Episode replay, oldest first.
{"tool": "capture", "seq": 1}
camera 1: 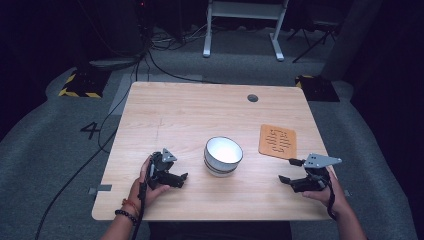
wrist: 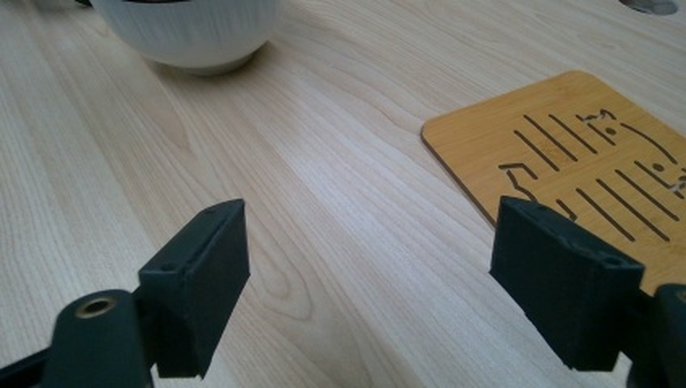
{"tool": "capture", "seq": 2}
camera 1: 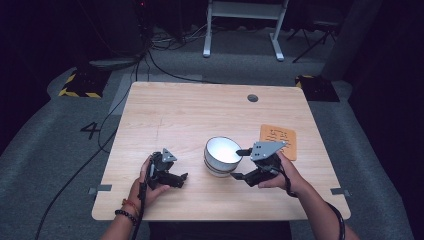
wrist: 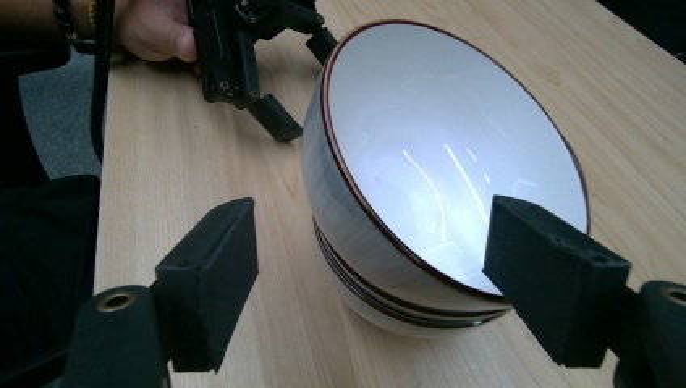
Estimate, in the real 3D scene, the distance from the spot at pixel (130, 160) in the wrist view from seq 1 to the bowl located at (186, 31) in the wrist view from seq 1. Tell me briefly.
approx 0.075 m
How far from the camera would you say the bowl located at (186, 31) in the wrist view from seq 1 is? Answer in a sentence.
It's roughly 0.180 m from the lens.
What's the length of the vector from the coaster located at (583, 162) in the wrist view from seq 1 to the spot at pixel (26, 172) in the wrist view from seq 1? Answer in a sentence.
It's about 0.301 m.
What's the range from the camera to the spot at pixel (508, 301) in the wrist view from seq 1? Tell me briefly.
Roughly 0.151 m from the viewpoint.
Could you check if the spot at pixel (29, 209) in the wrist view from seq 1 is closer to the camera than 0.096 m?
Nope.
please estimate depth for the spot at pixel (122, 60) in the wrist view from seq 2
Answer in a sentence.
The camera is 0.316 m from the spot at pixel (122, 60) in the wrist view from seq 2.
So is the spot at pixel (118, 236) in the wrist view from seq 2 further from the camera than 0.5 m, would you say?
Nope.
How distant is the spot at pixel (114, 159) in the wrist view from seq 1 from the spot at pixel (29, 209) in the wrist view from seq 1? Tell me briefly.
approx 0.044 m
